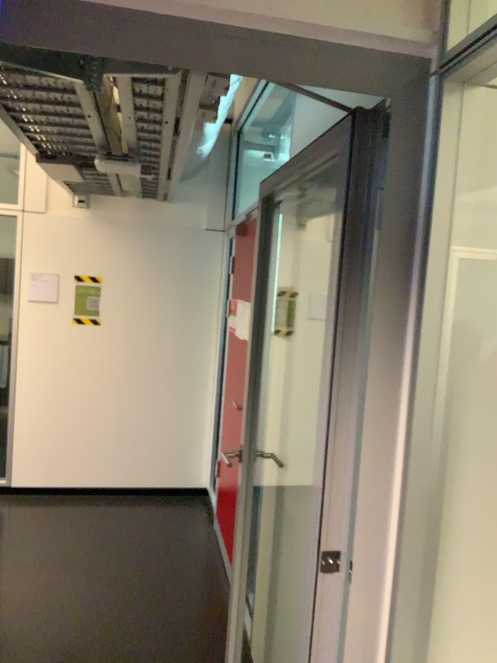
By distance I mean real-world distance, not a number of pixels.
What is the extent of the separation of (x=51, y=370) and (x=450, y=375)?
11.8ft

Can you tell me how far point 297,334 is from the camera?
6.86 ft

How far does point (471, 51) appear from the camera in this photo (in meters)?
1.05

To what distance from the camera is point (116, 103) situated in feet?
6.54

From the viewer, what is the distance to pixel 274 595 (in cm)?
221

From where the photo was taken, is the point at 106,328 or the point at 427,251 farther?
the point at 106,328

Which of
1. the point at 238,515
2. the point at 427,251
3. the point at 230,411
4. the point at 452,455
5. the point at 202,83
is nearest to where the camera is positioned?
the point at 427,251

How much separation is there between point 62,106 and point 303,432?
1.50 m

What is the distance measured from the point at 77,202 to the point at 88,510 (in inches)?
89.7

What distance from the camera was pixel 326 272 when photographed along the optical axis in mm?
1977

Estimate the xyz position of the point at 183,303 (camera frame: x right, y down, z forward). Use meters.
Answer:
(-0.50, -0.17, 4.38)

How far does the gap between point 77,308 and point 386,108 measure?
342cm

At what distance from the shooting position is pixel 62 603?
285cm

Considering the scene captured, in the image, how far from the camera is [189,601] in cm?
296

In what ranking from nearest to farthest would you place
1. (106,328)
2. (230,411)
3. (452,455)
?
(452,455) < (230,411) < (106,328)

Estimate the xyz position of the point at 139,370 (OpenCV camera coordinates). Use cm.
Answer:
(-84, 36, 436)

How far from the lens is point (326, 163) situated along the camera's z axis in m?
1.47

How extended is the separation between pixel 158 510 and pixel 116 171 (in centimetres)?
245

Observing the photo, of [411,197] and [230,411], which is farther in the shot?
[230,411]

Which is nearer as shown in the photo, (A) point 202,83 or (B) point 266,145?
(A) point 202,83

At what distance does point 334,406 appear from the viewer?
128 centimetres

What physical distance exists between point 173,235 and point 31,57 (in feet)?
9.57

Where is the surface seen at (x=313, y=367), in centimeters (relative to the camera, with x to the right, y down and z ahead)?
(23, 16, 199)
